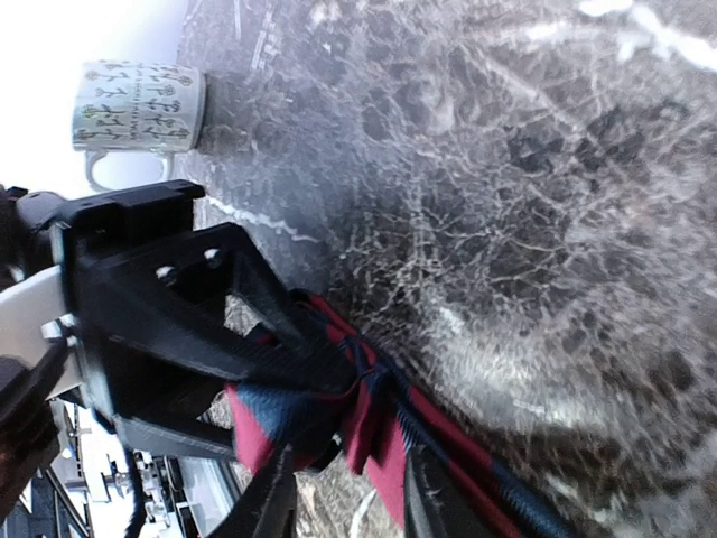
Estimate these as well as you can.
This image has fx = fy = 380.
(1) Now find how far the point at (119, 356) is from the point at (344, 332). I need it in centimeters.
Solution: 8.0
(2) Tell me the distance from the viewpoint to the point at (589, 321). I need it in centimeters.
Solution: 6.3
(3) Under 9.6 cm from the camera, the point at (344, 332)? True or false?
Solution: false
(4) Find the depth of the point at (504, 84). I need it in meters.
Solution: 0.075
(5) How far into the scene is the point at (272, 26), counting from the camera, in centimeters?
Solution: 18.2
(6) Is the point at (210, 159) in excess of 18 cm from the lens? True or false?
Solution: true
